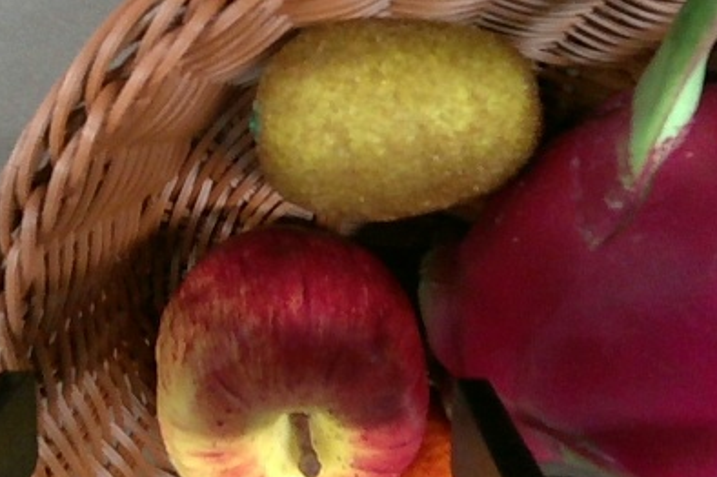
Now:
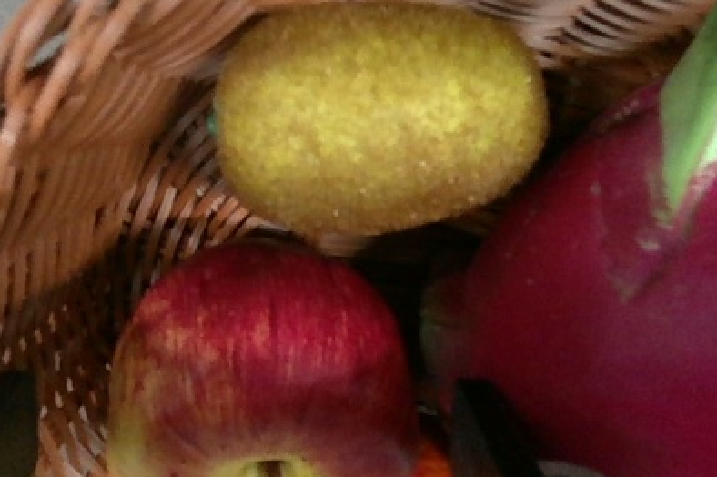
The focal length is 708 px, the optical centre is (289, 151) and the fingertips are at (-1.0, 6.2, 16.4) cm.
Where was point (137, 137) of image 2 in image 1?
[182, 134]
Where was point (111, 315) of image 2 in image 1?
[152, 293]
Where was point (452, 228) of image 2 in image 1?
[453, 217]
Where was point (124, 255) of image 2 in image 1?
[165, 239]
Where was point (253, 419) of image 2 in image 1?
[289, 375]
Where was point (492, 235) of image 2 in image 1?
[485, 212]
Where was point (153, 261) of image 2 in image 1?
[190, 245]
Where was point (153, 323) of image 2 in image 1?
[200, 295]
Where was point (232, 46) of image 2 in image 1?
[271, 56]
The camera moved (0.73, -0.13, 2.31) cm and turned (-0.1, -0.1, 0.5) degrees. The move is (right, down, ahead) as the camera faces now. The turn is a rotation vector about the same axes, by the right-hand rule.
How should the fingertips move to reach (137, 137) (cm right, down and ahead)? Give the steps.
In image 1: (182, 134)
Lens distortion: small
Corrected for the turn = (182, 134) rotated by (0.1, 0.1, -0.5) degrees = (183, 134)
Shift in x = 183 - 137 = 46 px
Pixels from centre = 183 - 289 = -106 px
Depth = (focal length · move right - pixels from centre · move ahead) / shift = (708 · 0.73 - (-106) · 2.31) / 46 = (516.84 - (-244.86)) / 46 = 761.7 / 46 = 16.6 cm
Right of the camera = (x - centre x) · depth / focal length = (137 - 289) · 16.6 / 708 = -3.6 cm
Down from the camera = (y - centre y) · depth / focal length = (137 - 151) · 16.6 / 708 = -0.3 cm
Offset = (right, down, depth) - fingertips = (-3.6, -0.3, 16.6) - (-1.0, 6.2, 16.4) = (-2.6, -6.5, 0.2) cm
Between the fingers? no
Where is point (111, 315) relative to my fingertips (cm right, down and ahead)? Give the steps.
In image 1: (152, 293)
Lens distortion: small
Corrected for the turn = (152, 293) rotated by (0.1, 0.1, -0.5) degrees = (155, 293)
Shift in x = 155 - 111 = 44 px
Pixels from centre = 155 - 289 = -134 px
Depth = (focal length · move right - pixels from centre · move ahead) / shift = (708 · 0.73 - (-134) · 2.31) / 44 = (516.84 - (-309.54)) / 44 = 826.38 / 44 = 18.8 cm
Right of the camera = (x - centre x) · depth / focal length = (111 - 289) · 18.8 / 708 = -4.7 cm
Down from the camera = (y - centre y) · depth / focal length = (315 - 151) · 18.8 / 708 = 4.4 cm
Offset = (right, down, depth) - fingertips = (-4.7, 4.4, 18.8) - (-1.0, 6.2, 16.4) = (-3.7, -1.8, 2.4) cm
Between the fingers? no
